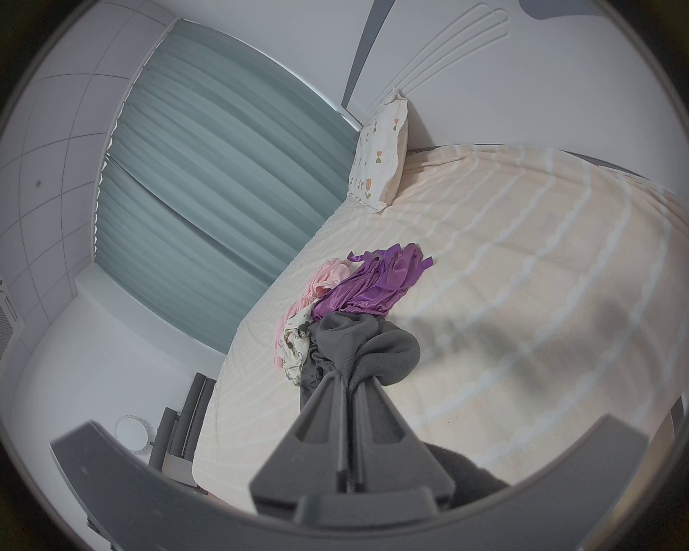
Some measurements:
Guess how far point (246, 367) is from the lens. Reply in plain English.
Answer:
The range from the camera to point (246, 367) is 0.828 metres.
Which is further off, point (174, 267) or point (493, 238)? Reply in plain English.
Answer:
Depth comparison of point (174, 267) and point (493, 238): the farther is point (174, 267).
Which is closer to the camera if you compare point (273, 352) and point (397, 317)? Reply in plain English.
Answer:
Of point (273, 352) and point (397, 317), nearest the camera position is point (397, 317).
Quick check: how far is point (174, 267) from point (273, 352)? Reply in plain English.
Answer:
The distance from point (174, 267) to point (273, 352) is 1.996 metres.
